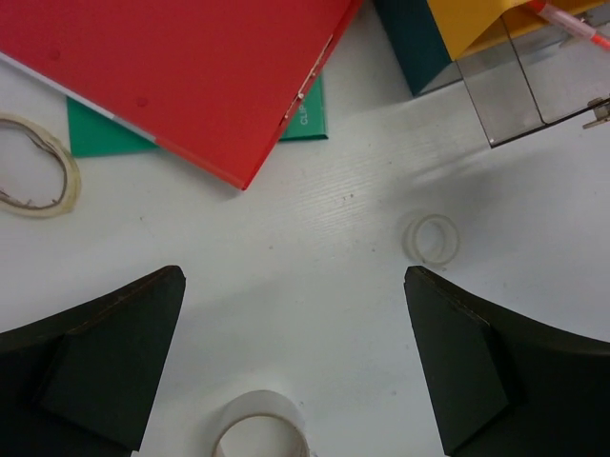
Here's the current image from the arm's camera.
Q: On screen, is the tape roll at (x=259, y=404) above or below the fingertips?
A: below
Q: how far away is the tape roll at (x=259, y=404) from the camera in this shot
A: 12.8 in
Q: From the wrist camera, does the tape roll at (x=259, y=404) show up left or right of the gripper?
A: left
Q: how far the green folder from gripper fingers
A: 11.3 in
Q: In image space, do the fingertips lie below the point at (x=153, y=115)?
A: yes
